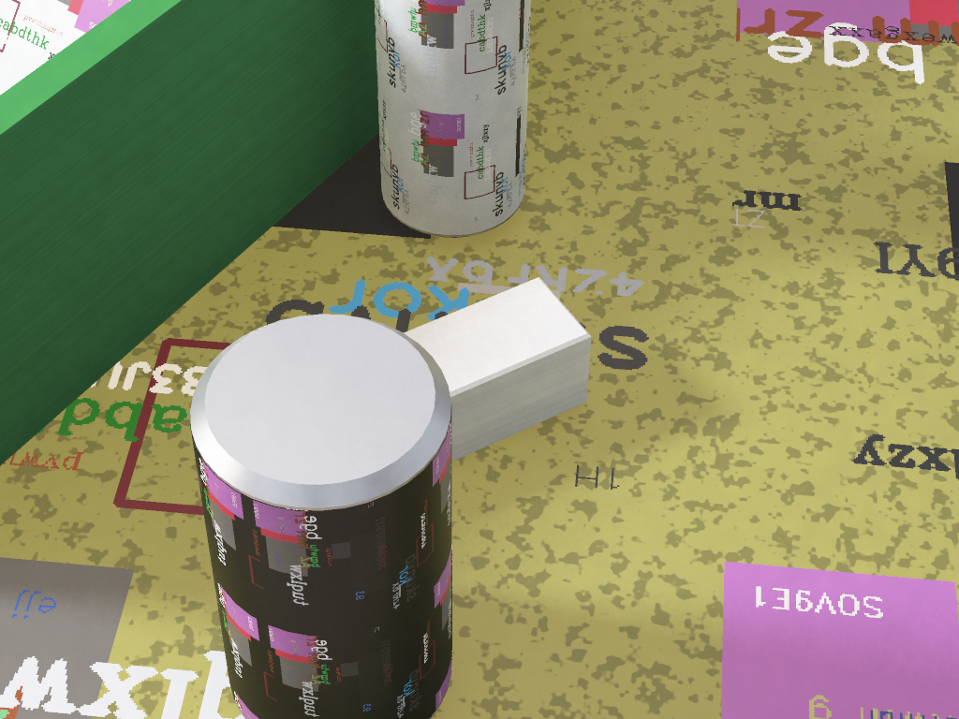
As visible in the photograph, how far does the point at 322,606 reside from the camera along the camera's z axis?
0.49 m

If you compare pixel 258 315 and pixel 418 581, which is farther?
pixel 258 315

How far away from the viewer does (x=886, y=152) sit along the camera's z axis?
73.8 centimetres

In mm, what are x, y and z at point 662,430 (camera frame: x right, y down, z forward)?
(61, 24, 639)

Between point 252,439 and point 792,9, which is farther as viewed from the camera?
point 792,9

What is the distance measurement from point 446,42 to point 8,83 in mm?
150

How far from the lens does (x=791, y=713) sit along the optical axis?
1.849 feet

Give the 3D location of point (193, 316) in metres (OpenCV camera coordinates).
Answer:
(-0.100, -0.015, 0.674)

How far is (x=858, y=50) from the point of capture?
0.78 metres

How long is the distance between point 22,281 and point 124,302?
0.187ft

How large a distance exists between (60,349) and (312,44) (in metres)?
0.14

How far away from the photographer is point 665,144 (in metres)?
0.74

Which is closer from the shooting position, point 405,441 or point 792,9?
point 405,441

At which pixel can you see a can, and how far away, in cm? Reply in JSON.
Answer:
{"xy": [329, 519], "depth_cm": 46.7}

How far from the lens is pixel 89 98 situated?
58.3cm

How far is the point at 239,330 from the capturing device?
2.195 ft

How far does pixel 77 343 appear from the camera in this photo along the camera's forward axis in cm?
63.3

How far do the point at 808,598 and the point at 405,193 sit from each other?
0.21 metres
